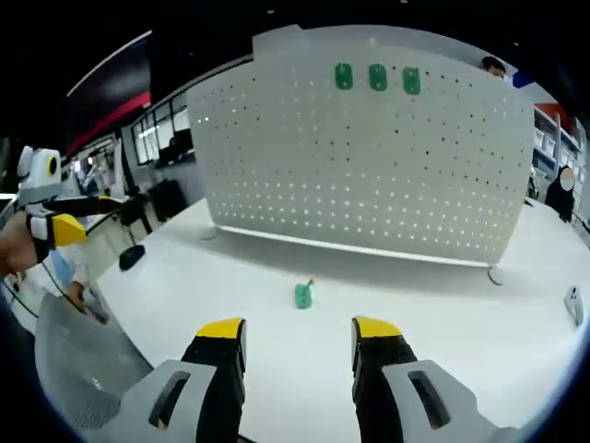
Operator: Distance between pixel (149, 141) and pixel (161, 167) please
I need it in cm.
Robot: 333.1
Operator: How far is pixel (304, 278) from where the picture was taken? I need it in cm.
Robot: 32.8
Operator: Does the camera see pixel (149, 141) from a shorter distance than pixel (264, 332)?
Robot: No.
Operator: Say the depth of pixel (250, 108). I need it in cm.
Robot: 29.7
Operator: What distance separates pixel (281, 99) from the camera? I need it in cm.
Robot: 27.2
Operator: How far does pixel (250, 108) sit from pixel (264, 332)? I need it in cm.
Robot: 36.6
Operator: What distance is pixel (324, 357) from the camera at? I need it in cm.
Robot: 20.3
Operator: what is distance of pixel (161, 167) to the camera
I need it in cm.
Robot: 222.8
